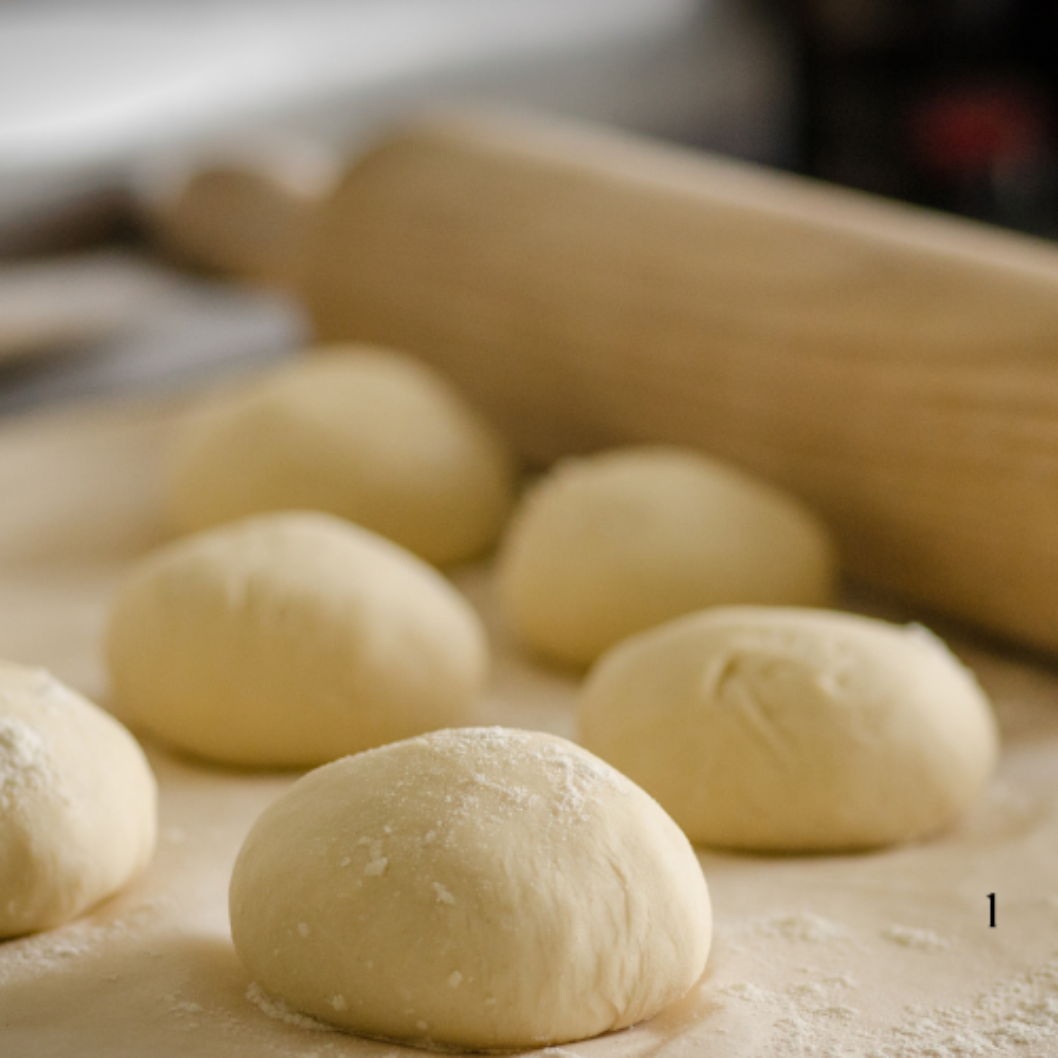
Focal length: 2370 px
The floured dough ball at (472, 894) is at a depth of 358 millimetres.
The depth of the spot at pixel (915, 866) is 433 millimetres.
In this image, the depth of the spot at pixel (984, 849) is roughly 441 millimetres.
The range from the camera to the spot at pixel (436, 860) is 361 millimetres.
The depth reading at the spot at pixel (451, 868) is 360 millimetres.
